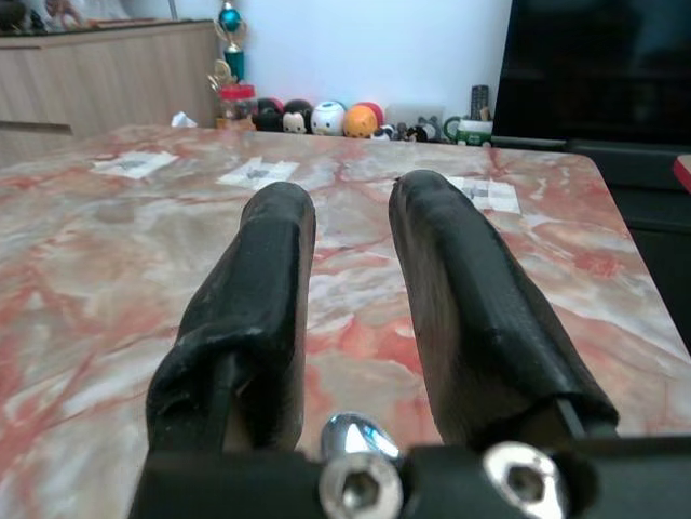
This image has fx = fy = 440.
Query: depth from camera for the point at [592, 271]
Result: 40.0 cm
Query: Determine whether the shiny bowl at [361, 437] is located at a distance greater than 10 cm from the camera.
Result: Yes
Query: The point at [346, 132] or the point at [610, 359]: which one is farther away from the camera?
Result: The point at [346, 132]
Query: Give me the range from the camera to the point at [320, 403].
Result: 27.4 cm
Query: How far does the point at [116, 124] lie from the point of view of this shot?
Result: 104.4 cm
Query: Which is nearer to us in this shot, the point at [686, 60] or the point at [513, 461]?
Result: The point at [513, 461]
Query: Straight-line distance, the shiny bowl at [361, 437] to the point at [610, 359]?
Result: 19.5 cm
